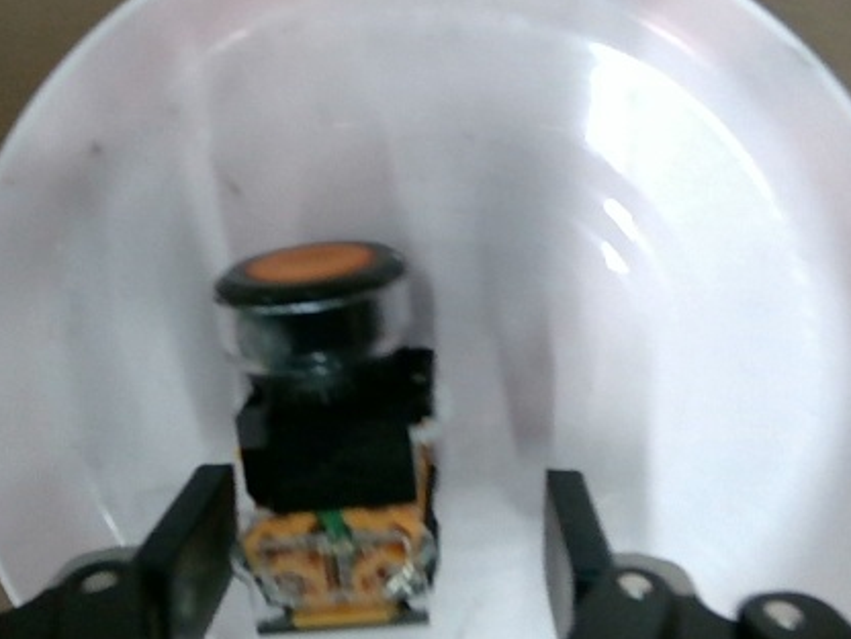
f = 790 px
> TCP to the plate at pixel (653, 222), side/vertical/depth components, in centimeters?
5.0 to the right, 6.0 up, 0.6 back
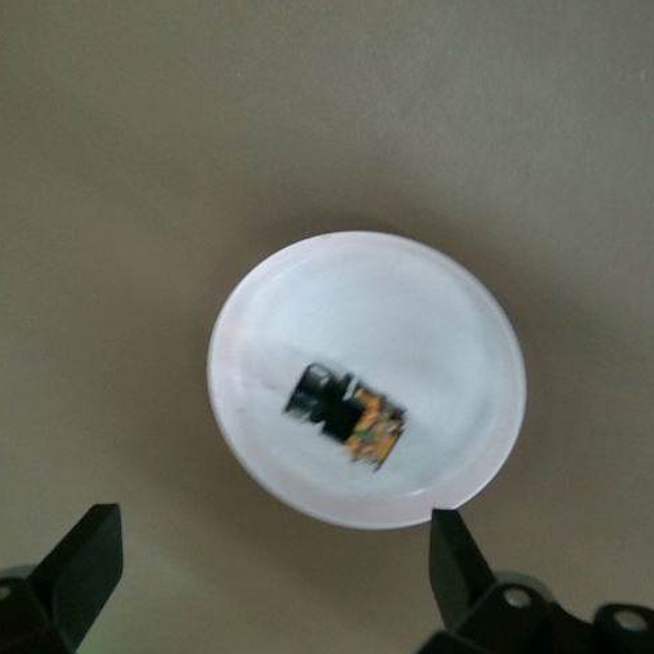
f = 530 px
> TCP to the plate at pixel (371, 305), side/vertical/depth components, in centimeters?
4.4 to the right, 5.7 up, 14.7 forward
